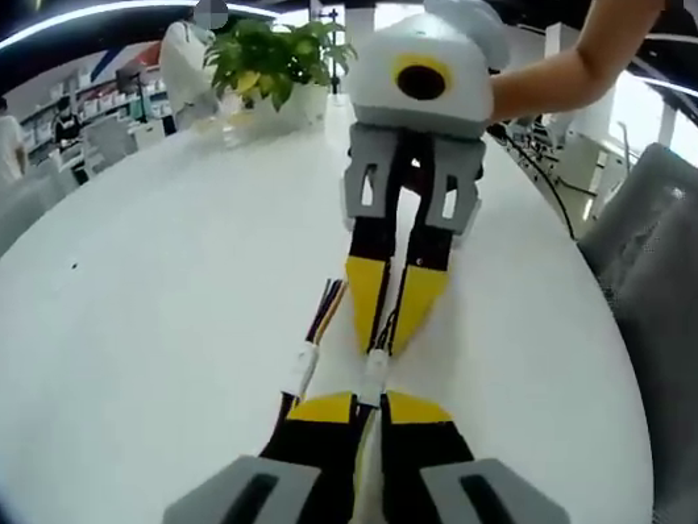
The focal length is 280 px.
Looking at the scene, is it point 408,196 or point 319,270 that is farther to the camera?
point 408,196

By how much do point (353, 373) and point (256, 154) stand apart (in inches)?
18.79

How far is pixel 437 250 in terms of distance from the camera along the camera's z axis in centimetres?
13.9

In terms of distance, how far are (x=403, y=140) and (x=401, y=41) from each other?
2.45 inches

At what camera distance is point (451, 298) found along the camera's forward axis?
0.194 m

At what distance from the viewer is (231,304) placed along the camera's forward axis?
19.2 centimetres

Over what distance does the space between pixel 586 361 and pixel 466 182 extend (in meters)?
0.155

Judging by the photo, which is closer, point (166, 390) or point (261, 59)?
point (166, 390)

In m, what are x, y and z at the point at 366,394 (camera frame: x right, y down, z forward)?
(0.007, 0.062, 0.120)

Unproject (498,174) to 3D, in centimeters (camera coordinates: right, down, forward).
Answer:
(25.4, -15.3, 41.2)

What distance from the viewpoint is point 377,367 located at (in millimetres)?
135

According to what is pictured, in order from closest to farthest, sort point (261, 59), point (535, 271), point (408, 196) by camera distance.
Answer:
point (535, 271), point (408, 196), point (261, 59)

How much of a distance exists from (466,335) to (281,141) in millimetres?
556

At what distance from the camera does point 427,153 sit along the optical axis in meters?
0.155

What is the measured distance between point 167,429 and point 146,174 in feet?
1.989

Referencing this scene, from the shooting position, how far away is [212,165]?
18.58 inches

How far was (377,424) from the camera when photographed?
12.1 cm

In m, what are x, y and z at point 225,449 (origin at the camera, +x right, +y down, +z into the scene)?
(-0.066, 0.096, 0.110)

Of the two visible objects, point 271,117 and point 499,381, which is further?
point 271,117

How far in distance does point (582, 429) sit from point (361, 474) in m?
0.133

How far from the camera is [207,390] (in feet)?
0.450

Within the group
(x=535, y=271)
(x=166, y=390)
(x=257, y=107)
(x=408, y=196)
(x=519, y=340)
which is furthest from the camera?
(x=257, y=107)

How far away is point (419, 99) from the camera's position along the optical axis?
4.62 inches
